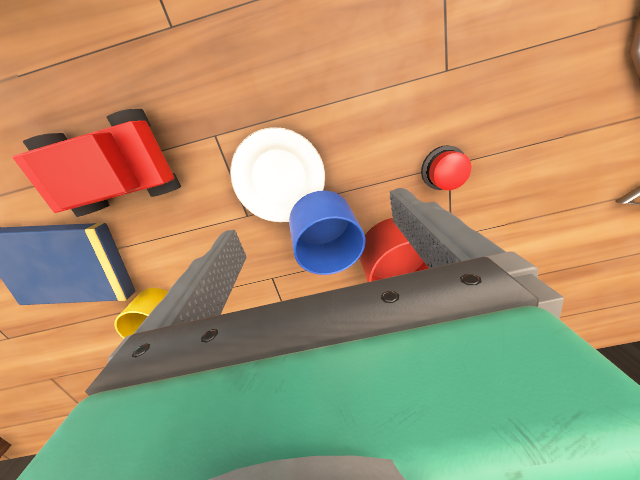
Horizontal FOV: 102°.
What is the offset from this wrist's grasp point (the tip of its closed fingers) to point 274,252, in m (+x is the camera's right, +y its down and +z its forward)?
(-0.059, 0.028, 0.175)

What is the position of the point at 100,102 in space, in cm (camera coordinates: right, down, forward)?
(-23.2, -14.6, 27.4)

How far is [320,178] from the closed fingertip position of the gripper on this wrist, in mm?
135

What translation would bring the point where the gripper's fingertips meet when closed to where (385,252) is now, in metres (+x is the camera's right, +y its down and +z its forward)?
(0.076, 0.024, 0.100)

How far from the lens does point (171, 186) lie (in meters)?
0.289

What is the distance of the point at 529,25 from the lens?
257 mm

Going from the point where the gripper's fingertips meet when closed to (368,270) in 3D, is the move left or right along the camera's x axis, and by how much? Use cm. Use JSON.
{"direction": "right", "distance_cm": 6.1}

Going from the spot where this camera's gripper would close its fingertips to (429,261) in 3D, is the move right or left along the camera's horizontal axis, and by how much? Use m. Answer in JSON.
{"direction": "right", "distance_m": 0.057}

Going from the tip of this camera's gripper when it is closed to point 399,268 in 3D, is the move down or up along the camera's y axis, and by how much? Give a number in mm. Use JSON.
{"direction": "down", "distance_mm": 52}

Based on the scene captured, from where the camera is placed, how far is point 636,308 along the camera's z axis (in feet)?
1.403

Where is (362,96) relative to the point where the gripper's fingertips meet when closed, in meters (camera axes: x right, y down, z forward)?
(0.050, -0.144, 0.094)

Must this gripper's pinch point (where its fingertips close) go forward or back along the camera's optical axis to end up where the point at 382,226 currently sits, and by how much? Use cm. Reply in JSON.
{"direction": "forward", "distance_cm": 14.7}

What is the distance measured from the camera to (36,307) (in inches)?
15.29

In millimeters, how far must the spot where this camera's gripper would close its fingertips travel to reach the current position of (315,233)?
153

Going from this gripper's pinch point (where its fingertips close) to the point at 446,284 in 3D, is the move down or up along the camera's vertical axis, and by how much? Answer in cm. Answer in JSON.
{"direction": "down", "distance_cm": 2.2}

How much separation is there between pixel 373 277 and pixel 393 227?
87 mm

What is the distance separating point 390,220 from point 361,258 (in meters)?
0.063

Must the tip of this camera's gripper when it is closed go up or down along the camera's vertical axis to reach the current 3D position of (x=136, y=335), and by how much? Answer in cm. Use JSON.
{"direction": "down", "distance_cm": 4.0}

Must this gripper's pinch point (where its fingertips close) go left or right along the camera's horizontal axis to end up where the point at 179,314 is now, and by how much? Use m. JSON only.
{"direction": "left", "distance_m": 0.054}

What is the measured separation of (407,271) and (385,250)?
11.0 cm
